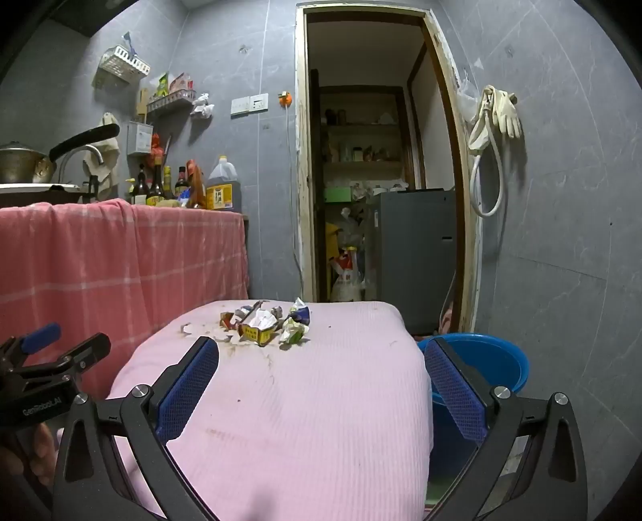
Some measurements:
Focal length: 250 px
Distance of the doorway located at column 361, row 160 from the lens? Approximately 82 inches
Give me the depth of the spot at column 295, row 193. Approximately 37 inches
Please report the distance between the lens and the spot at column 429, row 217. Approximately 49 inches
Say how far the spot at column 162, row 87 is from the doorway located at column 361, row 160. Approximately 69 inches
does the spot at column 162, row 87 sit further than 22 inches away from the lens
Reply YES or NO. YES
